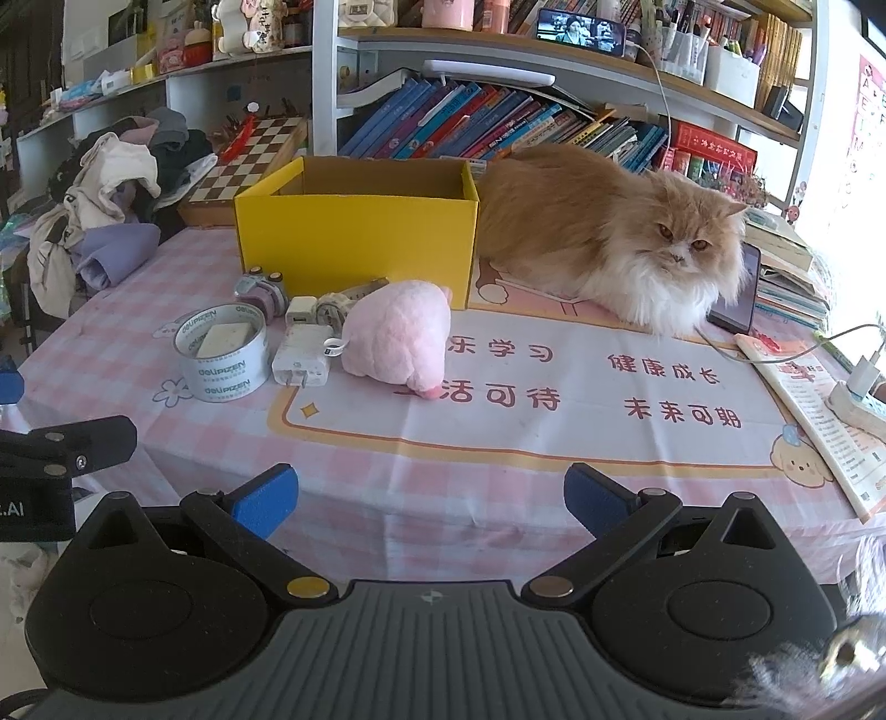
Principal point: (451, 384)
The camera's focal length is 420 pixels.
What would the coordinates of the pink plush be in the camera's reference frame (x right, y down, z forward), in m?
(-0.024, -0.024, 0.281)

Give the 3D coordinates of the fluffy cat relative to the camera origin, in m, with the axis convention x right, y down, z forward.
(0.242, -0.135, 0.392)

